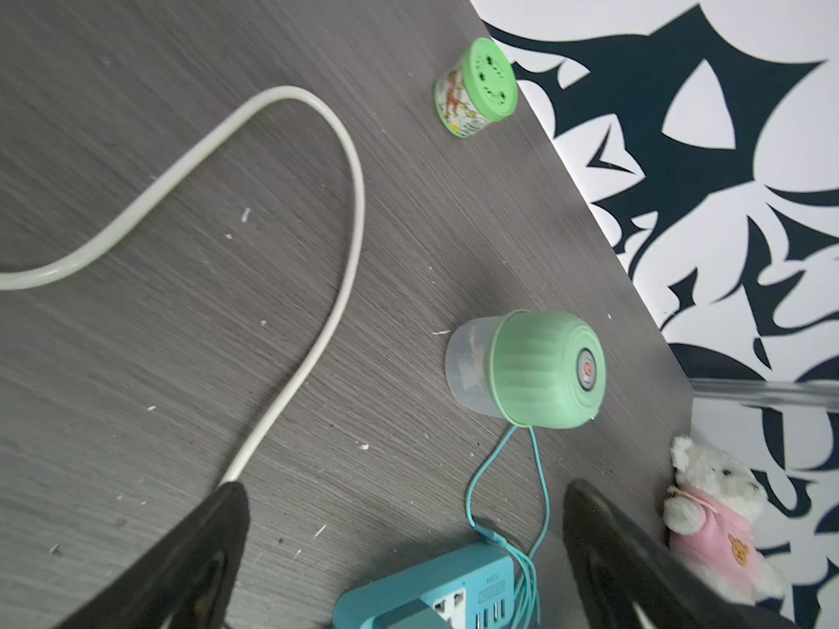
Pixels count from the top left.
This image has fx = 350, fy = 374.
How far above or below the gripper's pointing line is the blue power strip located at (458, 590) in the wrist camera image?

Down: 0.215 m.

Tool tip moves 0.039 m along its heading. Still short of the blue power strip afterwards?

Yes.

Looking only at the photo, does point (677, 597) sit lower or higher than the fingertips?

Lower.

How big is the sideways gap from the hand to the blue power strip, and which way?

Right: 0.045 m.

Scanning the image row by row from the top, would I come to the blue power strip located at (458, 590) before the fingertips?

No.

